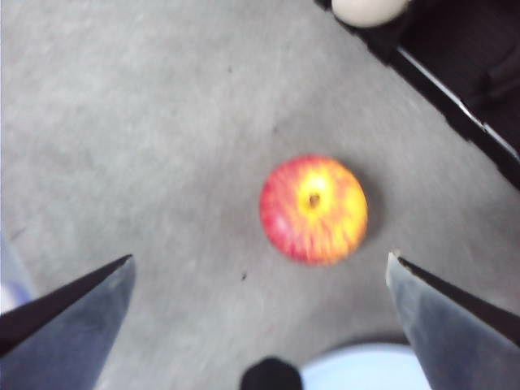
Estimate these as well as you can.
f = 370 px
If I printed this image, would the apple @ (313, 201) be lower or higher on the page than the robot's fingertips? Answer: higher
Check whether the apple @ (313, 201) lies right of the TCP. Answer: yes
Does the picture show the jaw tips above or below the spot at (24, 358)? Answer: above
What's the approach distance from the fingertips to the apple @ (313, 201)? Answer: roughly 9.4 cm
